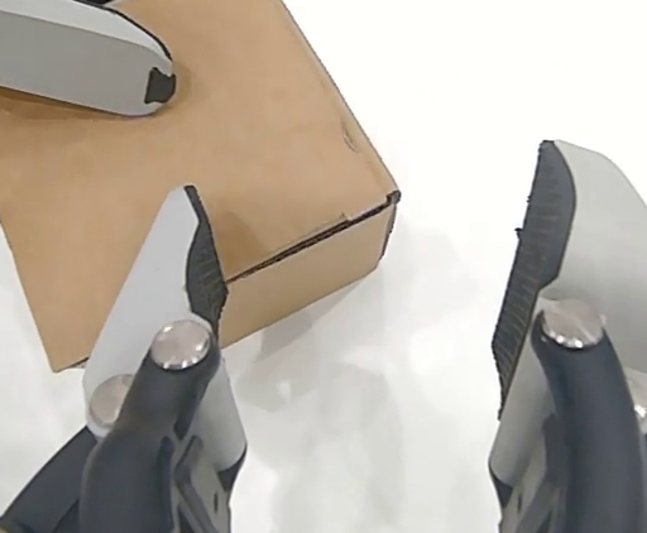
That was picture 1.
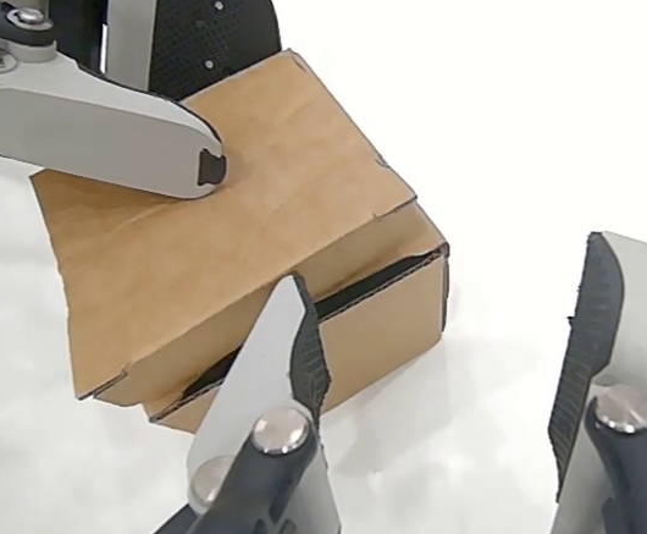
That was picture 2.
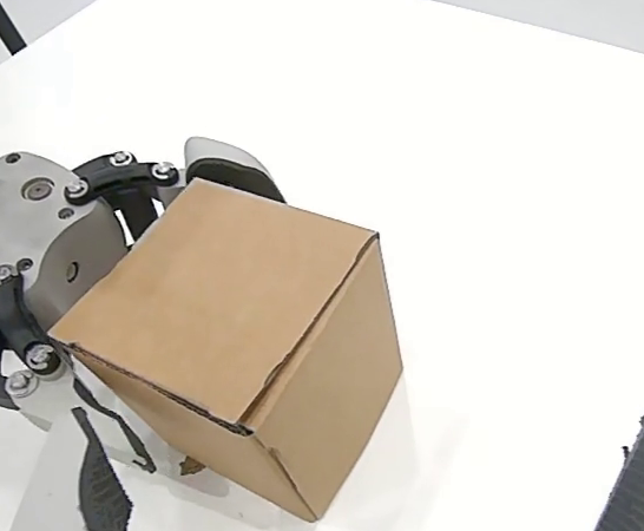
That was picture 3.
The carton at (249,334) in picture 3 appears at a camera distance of eighteen centimetres.
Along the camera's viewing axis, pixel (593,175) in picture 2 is twenty-four centimetres out.
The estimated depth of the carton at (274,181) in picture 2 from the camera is sixteen centimetres.
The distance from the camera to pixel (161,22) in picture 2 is nineteen centimetres.
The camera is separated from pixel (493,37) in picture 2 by twenty-seven centimetres.
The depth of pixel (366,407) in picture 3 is twenty-two centimetres.
